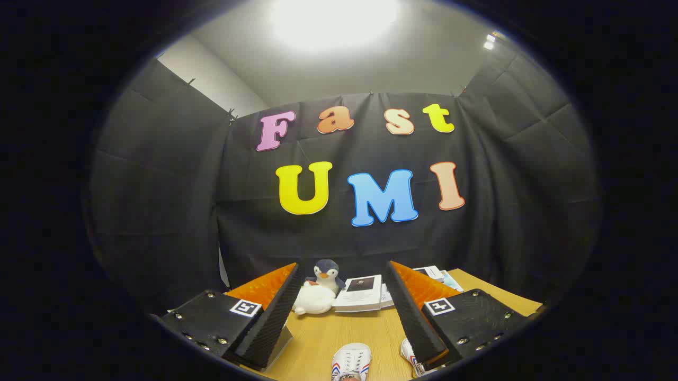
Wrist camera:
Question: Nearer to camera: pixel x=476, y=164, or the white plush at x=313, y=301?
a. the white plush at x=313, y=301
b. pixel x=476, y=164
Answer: a

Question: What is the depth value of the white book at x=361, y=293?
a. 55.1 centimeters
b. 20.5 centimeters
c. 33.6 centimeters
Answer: a

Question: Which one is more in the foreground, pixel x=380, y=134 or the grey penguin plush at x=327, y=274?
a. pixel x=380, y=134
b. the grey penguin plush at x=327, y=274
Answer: b

